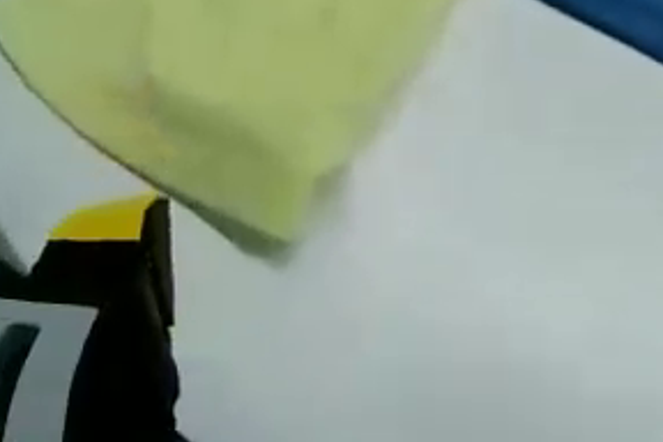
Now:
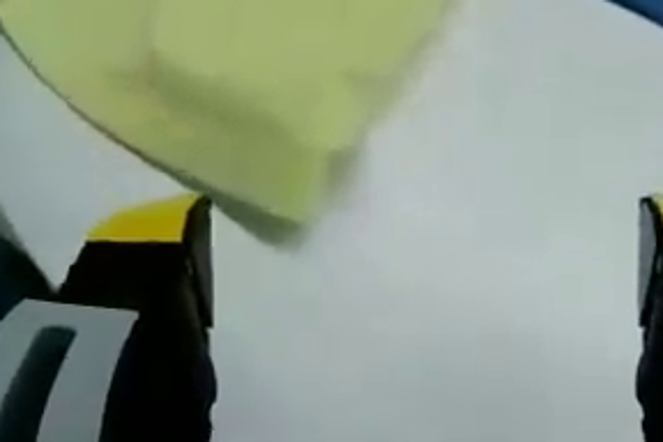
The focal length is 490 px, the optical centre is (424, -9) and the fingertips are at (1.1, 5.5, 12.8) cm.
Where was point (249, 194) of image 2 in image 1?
[238, 212]
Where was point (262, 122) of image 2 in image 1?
[252, 143]
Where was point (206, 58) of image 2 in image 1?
[197, 78]
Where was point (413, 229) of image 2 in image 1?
[399, 249]
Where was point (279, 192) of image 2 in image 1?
[268, 210]
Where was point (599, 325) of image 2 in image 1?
[589, 345]
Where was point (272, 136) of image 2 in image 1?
[263, 157]
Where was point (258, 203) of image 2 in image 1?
[247, 221]
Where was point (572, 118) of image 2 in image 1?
[557, 145]
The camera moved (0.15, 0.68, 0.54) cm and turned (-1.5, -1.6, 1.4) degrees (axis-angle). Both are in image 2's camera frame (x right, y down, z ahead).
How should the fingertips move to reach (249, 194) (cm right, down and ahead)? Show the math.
Same point in image 1: (238, 212)
Lens distortion: too large to triangulate
Estimated depth ≈ 16.9 cm
Right of the camera ≈ -6.8 cm
Down from the camera ≈ 7.9 cm
Offset = (right, down, depth) - fingertips = (-6.8, 7.9, 16.9) - (1.1, 5.5, 12.8) = (-7.9, 2.4, 4.1) cm
Would closing now pinch that exact spot? no
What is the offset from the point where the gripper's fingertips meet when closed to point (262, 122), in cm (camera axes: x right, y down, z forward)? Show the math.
Same point in image 1: (252, 143)
Lens distortion: too large to triangulate
Estimated depth ≈ 18.7 cm
Right of the camera ≈ -6.6 cm
Down from the camera ≈ 5.4 cm
Offset = (right, down, depth) - fingertips = (-6.6, 5.4, 18.7) - (1.1, 5.5, 12.8) = (-7.7, -0.1, 5.9) cm
Would closing now pinch that exact spot? no
